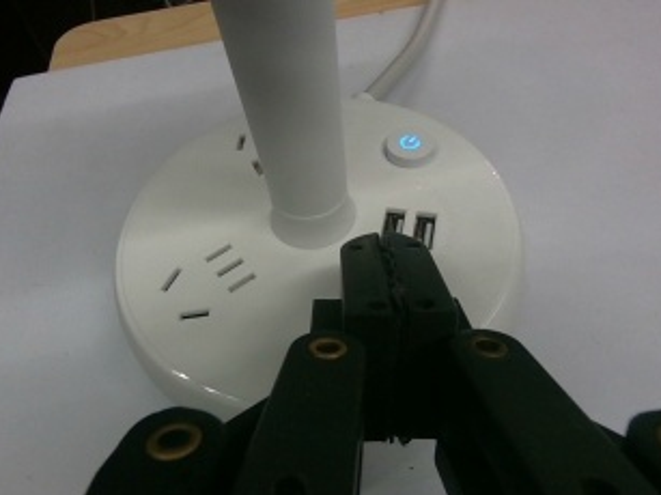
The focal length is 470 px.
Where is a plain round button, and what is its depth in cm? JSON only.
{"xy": [410, 145], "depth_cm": 14.8}
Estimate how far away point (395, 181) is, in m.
0.142
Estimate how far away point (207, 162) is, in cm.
15.5
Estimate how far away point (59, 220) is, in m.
0.186
